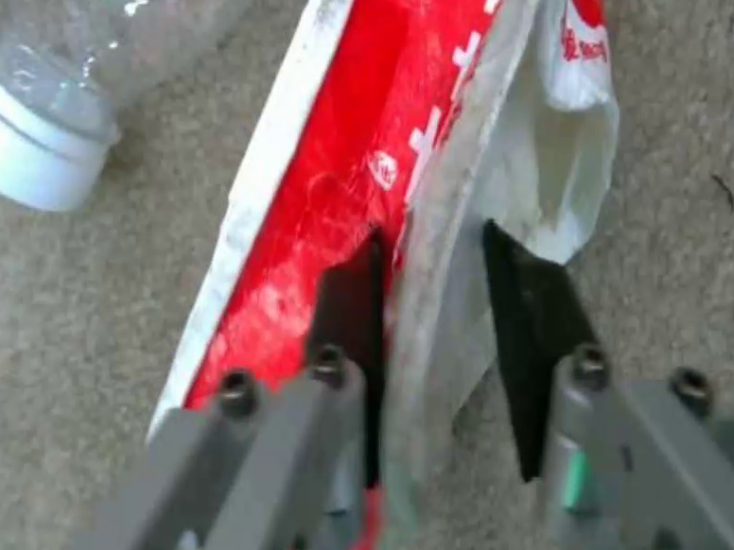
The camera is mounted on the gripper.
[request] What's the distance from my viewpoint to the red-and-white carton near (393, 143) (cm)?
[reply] 12.0 cm
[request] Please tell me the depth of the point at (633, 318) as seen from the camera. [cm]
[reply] 13.0 cm
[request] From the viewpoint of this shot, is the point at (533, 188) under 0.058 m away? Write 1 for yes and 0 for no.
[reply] 0
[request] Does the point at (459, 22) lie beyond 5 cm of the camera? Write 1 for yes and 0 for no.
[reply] 1
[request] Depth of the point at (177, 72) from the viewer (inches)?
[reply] 5.2 in
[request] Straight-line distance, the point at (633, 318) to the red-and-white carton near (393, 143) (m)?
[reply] 0.080 m
